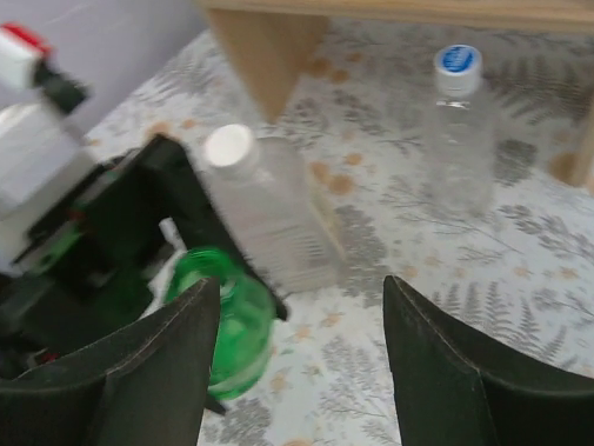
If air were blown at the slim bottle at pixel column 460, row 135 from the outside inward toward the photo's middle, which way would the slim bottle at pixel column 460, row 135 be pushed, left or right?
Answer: left
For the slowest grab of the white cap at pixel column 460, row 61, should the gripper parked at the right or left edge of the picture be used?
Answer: left
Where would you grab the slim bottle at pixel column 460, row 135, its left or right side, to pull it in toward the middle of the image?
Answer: left
